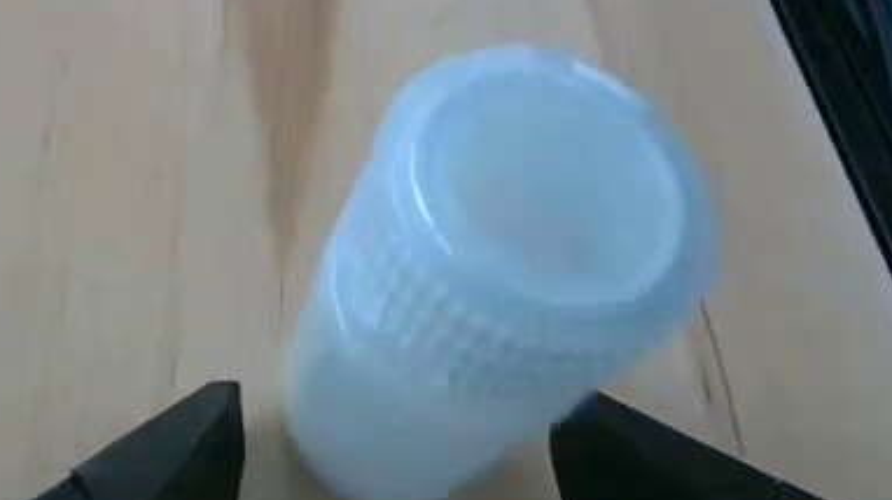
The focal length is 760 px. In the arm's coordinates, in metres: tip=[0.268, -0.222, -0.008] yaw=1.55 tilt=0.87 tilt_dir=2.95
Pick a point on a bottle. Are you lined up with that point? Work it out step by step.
Bottle: at (489, 272)
Going straight down, the gripper lands at: (411, 420)
Offset right in the picture ≈ -0.008 m, after correcting for the viewing angle (in raw pixels, the point is right of the landing spot)
Offset up in the picture ≈ -0.006 m, after correcting for the viewing angle (in raw pixels, the point is above the landing spot)
Picture right, in the arm's axes = (cos(yaw), sin(yaw)) = (cos(1.55), sin(1.55)) = (0.021, 1.000)
Picture up, in the arm's axes = (-sin(yaw), cos(yaw)) = (-1.000, 0.021)
Move = offset right × picture right + offset up × picture up = -0.008 × (0.021, 1.000) + (-0.006) × (-1.000, 0.021) = (0.006, -0.008) m
New position = tip + move = (0.268, -0.222) + (0.006, -0.008) = (0.274, -0.230) m
Length of the move = √(0.006² + (-0.008)²) = 0.010 m
Lined up (within 0.02 m)? 0.010 < 0.02, so yes
